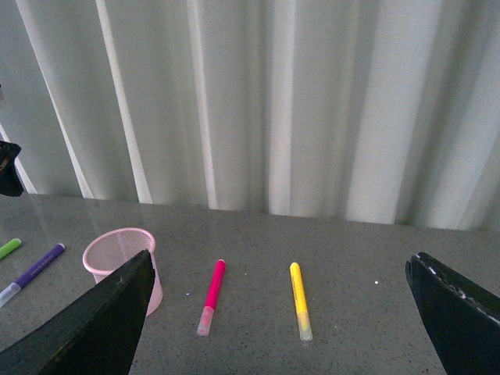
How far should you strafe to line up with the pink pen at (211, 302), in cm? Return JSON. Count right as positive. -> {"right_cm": -6.5}
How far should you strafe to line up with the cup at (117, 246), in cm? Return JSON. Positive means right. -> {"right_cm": -19.9}
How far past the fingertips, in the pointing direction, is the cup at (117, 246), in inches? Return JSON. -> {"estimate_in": 10.6}
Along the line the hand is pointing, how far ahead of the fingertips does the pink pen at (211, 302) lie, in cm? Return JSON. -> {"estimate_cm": 23.1}
